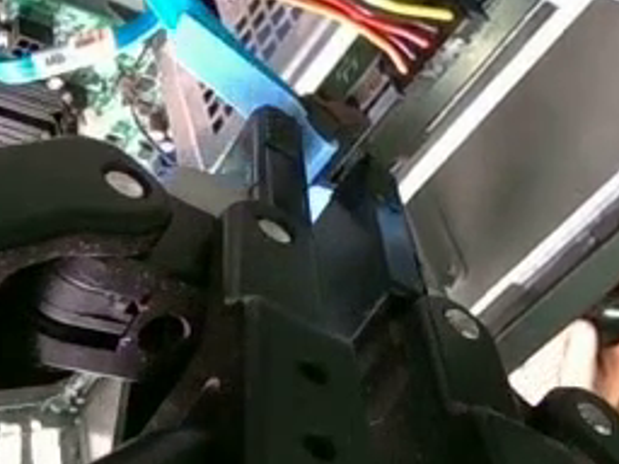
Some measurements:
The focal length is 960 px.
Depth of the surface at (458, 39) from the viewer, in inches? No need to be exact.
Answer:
8 inches
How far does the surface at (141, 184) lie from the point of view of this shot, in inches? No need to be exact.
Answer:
5 inches
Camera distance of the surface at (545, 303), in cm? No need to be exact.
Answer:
27 centimeters
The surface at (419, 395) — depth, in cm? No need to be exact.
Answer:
12 centimeters
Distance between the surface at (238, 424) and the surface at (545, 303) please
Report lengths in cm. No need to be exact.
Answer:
20 centimeters
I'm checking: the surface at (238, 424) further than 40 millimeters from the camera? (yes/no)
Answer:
yes
